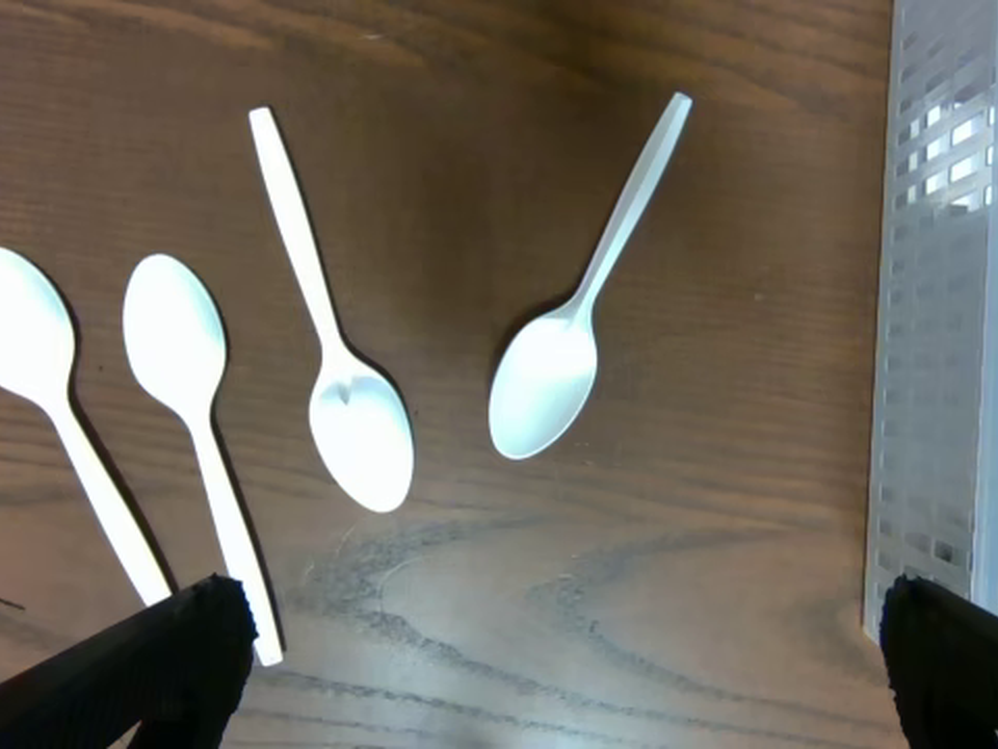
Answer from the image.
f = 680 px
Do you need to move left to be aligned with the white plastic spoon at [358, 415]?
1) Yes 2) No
1) Yes
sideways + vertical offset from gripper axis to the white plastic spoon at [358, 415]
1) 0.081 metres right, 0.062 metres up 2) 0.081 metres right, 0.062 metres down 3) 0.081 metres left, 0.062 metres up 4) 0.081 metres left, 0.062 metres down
4) 0.081 metres left, 0.062 metres down
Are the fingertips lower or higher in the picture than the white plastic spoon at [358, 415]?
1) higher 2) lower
2) lower
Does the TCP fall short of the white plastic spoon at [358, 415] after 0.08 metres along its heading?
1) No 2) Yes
2) Yes
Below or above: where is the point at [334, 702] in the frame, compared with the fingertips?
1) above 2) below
2) below
